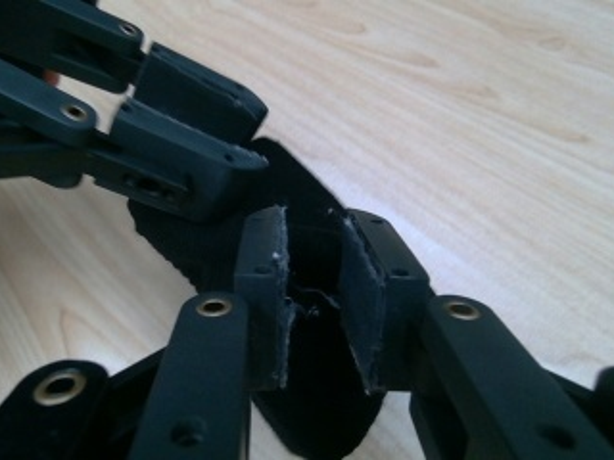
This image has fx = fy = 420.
pixel (545, 96) depth (from camera) (centimetres):
22.1
camera-to-pixel (146, 259) distance (centimetres):
17.4
estimated depth of pixel (121, 255) (centimetres):
17.5
